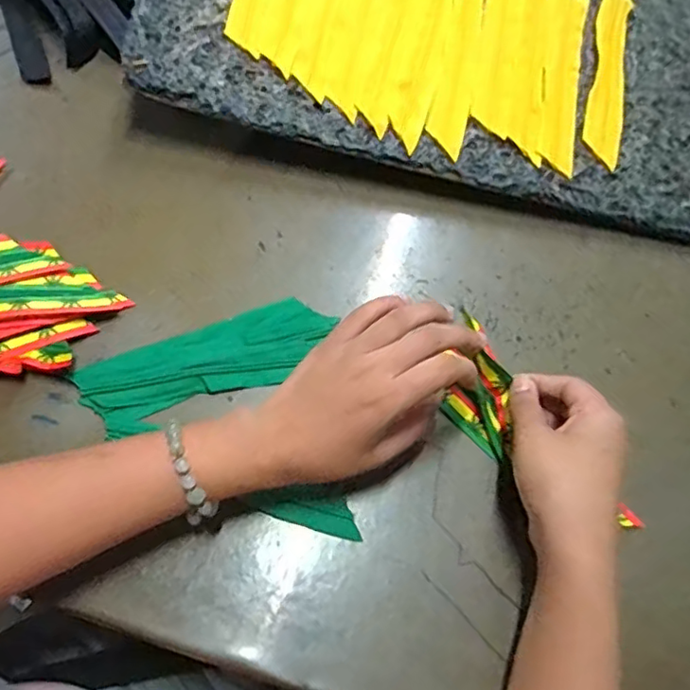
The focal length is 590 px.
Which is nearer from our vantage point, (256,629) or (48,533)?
(48,533)

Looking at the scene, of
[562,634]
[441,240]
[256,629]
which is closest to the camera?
[562,634]

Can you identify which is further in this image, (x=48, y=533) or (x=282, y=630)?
(x=282, y=630)

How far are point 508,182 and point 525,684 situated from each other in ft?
1.165

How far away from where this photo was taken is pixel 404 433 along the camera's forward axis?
0.359 m

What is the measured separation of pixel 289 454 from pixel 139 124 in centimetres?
34.2

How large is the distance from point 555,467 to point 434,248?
0.690 ft

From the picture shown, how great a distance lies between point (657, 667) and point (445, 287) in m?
0.283

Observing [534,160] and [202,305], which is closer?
[202,305]

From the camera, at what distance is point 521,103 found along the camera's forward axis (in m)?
0.496

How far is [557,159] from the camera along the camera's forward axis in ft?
1.602

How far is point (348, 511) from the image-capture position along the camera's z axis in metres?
0.376

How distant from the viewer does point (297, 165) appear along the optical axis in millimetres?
507

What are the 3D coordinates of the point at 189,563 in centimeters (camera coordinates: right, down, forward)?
(-9.6, 13.6, 35.5)

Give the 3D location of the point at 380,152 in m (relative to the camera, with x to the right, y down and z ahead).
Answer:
(0.026, -0.149, 0.478)

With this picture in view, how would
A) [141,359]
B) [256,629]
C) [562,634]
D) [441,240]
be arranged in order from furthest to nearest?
1. [441,240]
2. [141,359]
3. [256,629]
4. [562,634]

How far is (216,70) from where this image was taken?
476 millimetres

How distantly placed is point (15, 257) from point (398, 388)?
0.296 meters

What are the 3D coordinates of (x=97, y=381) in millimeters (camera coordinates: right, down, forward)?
(-172, 26, 400)

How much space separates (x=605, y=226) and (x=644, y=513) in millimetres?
225

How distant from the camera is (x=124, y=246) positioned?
0.457 metres

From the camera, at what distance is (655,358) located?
450mm

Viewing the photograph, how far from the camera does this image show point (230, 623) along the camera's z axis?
342 mm
